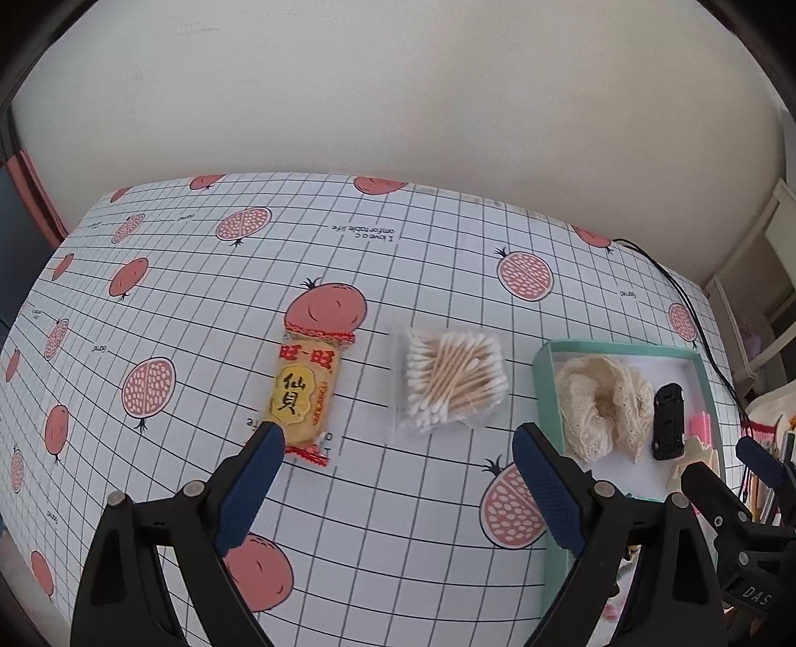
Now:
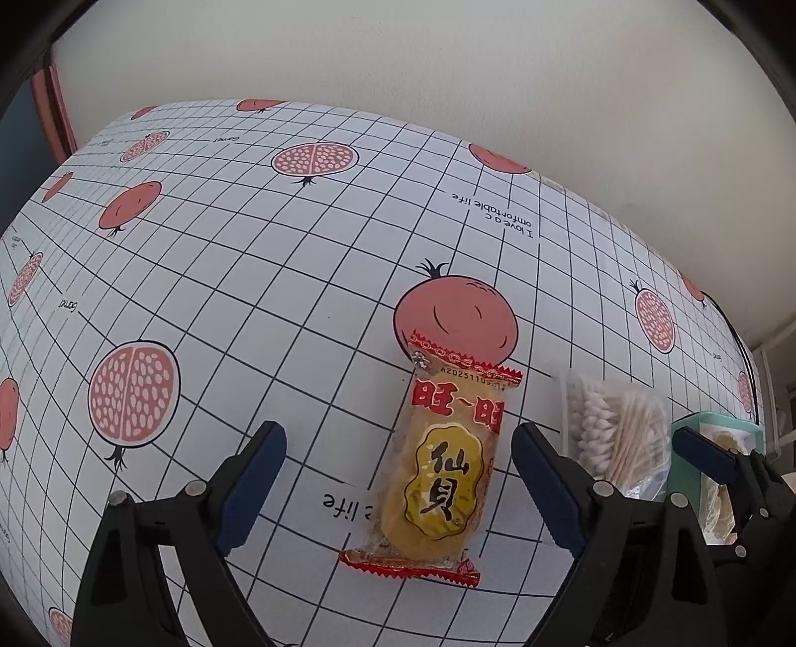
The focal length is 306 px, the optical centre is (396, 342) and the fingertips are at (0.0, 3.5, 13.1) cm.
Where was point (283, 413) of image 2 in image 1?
[227, 379]
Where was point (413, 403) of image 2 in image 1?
[279, 357]
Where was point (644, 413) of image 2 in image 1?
[464, 347]
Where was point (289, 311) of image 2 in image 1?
[229, 326]
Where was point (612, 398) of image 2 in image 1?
[433, 340]
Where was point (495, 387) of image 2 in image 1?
[331, 344]
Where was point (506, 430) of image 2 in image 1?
[349, 372]
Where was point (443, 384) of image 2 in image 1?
[294, 345]
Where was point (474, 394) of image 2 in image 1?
[311, 348]
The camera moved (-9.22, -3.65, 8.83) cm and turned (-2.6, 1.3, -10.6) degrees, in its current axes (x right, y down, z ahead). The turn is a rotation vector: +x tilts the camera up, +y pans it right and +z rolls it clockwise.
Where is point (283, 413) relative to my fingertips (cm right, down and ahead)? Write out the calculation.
In image 1: (227, 379)
Lens distortion: large, but it mostly cancels out here
Without the rotation = (227, 379) rotated by (2.6, -1.3, 10.6) degrees = (216, 333)
Disparity in y = 333 - 413 = -80 px
Pixels from centre = 333 - 342 = -9 px
Depth = (focal length * move down - pixels from centre * move ahead) / disparity = (306 * (-3.65) - (-9) * 8.83) / (-80) = (-1116.9 - (-79.47)) / (-80) = -1037.43 / (-80) = 13.0 cm
Right of the camera: about -5.2 cm
Down from the camera: about 3.2 cm
Offset = (right, down, depth) - fingertips = (-5.2, 3.2, 13.0) - (0.0, 3.5, 13.1) = (-5.2, -0.3, -0.1) cm
Would the fingertips close on that exact spot? no
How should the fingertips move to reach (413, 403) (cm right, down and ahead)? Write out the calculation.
In image 1: (279, 357)
Lens distortion: too large to triangulate
Depth: about 11.1 cm
Right of the camera = (x - centre x) * depth / focal length = (413 - 396) * 11.1 / 306 = 0.6 cm
Down from the camera = (y - centre y) * depth / focal length = (403 - 342) * 11.1 / 306 = 2.2 cm
Offset = (right, down, depth) - fingertips = (0.6, 2.2, 11.1) - (0.0, 3.5, 13.1) = (0.6, -1.3, -2.0) cm
Would the fingertips close on that exact spot? maybe
